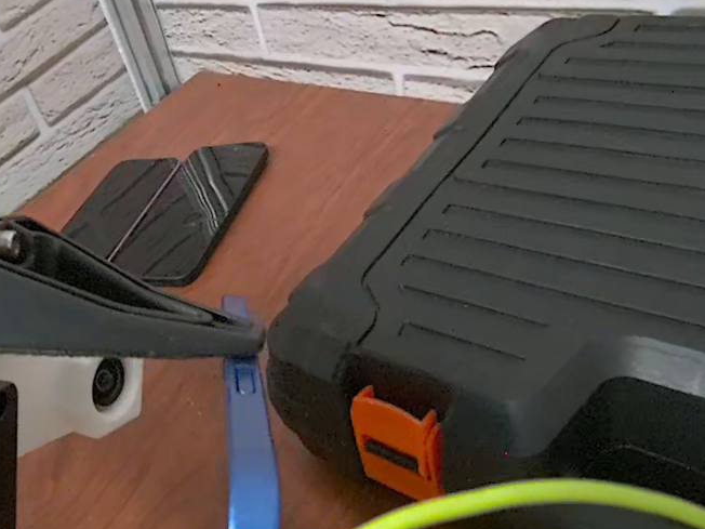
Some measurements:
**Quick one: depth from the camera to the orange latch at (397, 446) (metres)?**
0.268 meters

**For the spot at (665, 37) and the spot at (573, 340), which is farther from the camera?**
the spot at (665, 37)

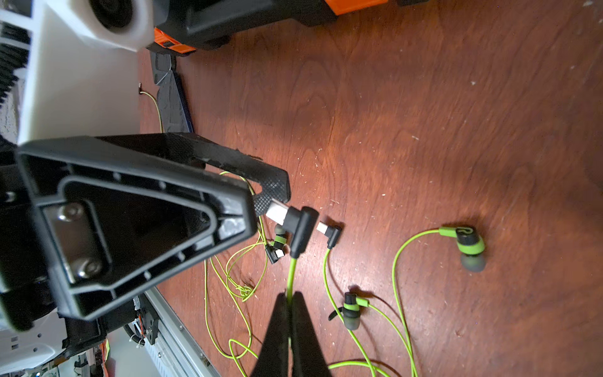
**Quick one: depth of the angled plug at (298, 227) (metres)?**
0.084 meters

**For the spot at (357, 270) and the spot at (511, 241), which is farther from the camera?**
the spot at (357, 270)

